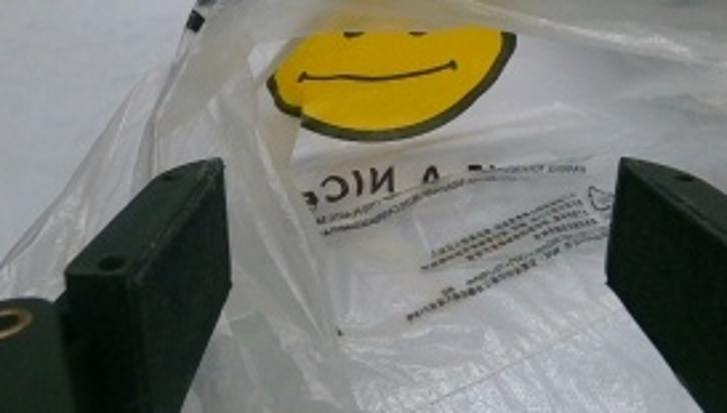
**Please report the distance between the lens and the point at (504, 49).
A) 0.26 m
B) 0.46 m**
A) 0.26 m

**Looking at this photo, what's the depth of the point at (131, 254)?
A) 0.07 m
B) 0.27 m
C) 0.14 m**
A) 0.07 m

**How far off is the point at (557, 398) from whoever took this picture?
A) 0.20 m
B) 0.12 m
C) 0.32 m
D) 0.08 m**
A) 0.20 m

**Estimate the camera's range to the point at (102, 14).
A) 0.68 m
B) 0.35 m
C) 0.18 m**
B) 0.35 m

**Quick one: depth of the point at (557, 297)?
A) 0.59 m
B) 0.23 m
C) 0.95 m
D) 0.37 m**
B) 0.23 m

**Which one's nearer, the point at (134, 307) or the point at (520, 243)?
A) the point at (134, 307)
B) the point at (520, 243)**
A) the point at (134, 307)

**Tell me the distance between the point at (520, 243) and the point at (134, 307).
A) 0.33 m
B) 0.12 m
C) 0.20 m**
C) 0.20 m

